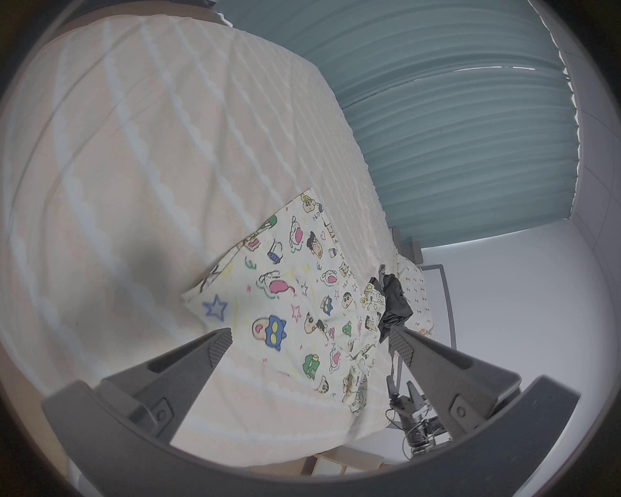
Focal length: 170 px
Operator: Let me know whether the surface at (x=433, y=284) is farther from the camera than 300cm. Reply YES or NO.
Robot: NO
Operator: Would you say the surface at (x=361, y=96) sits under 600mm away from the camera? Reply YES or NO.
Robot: NO
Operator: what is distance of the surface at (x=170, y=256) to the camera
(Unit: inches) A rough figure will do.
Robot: 5in
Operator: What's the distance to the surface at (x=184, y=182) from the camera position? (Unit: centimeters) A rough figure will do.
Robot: 15cm
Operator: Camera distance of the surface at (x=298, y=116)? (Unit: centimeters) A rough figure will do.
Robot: 40cm
